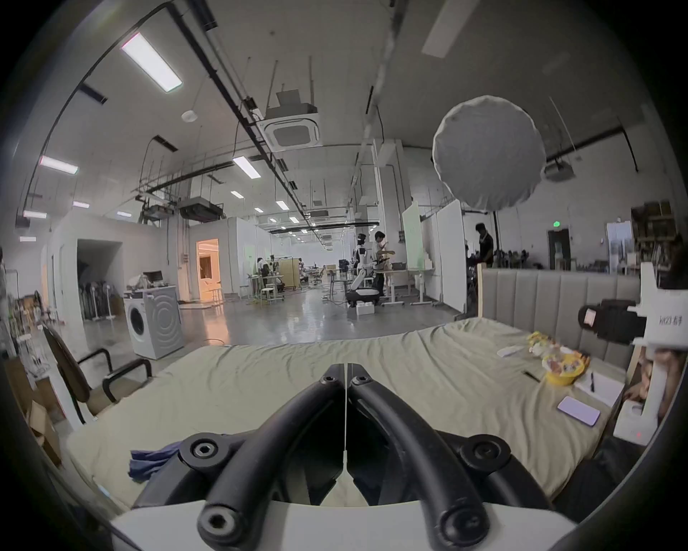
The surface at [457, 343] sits 0.926 m from the camera.
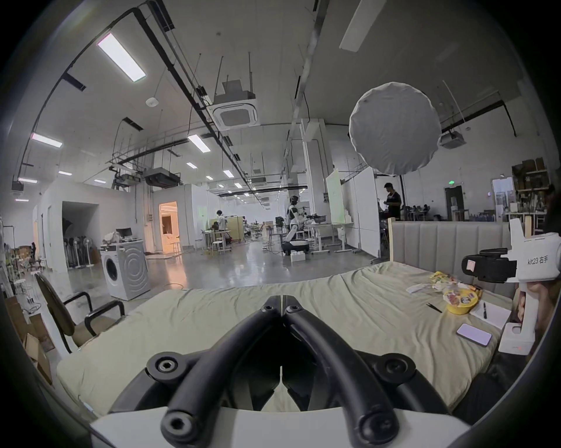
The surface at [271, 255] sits 4.602 m from the camera.
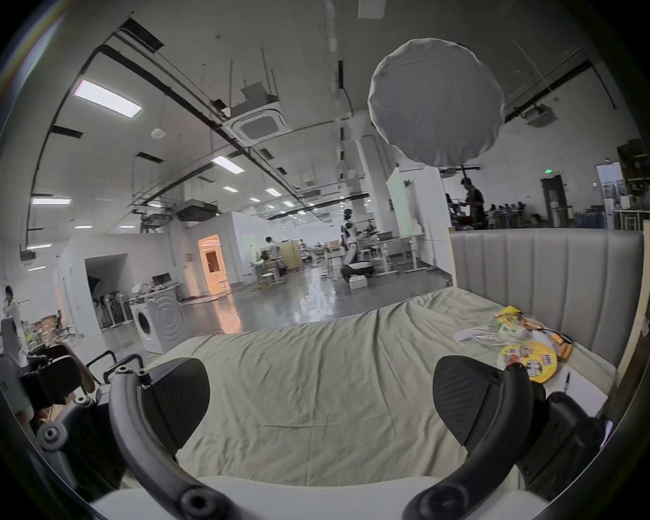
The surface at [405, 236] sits 3.919 m from the camera.
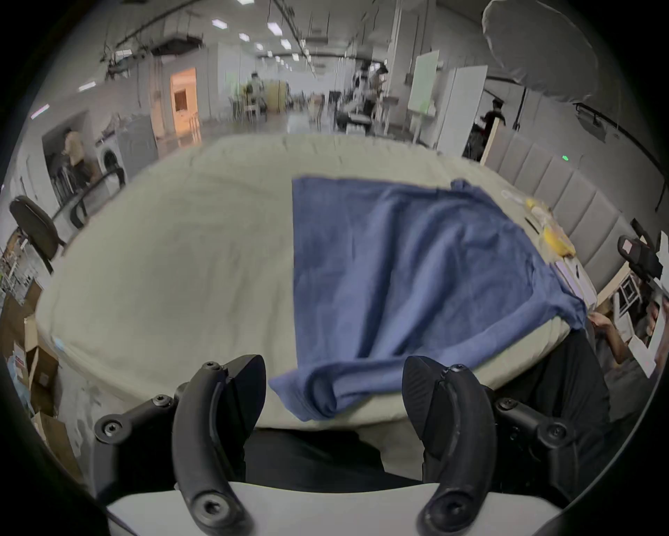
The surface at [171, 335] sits 0.160 m from the camera.
